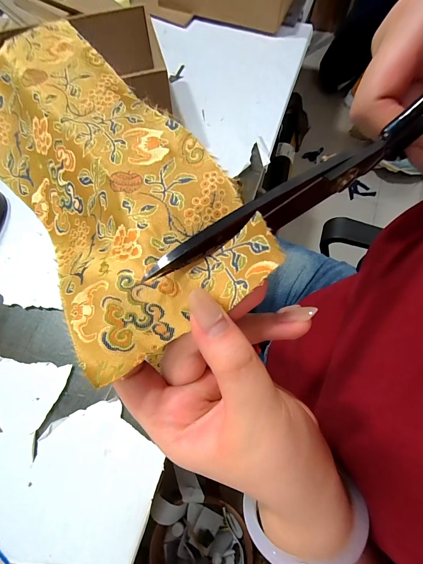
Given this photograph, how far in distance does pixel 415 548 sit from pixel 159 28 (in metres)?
0.891

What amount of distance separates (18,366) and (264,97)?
63.6 cm

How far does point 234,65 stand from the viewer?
62.2cm

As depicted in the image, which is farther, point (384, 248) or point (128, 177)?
point (384, 248)

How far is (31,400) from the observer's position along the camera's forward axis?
33.4 centimetres

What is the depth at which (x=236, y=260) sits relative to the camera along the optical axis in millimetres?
118

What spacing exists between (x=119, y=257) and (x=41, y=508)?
1.173ft

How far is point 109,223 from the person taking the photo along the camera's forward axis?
0.141 meters

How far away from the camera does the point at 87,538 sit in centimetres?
26.4

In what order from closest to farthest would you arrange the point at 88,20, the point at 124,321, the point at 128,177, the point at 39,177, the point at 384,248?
the point at 124,321
the point at 128,177
the point at 39,177
the point at 384,248
the point at 88,20

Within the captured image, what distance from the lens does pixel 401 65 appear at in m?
0.168

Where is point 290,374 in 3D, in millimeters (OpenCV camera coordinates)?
(105, 130, 353)

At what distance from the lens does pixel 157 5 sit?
68.0 cm

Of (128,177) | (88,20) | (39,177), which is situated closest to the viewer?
(128,177)

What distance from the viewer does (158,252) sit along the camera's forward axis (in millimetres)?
126

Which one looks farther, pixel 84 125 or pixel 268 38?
pixel 268 38

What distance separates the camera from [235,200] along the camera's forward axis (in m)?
0.137

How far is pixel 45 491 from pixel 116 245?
0.350 meters

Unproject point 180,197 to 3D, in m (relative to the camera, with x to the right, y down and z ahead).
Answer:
(-0.016, -0.037, 0.135)

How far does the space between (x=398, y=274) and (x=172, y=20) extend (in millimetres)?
752

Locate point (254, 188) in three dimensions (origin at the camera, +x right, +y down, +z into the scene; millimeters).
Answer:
(72, -151, 502)

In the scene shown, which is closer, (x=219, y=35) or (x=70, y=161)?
(x=70, y=161)

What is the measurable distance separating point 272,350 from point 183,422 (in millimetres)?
343
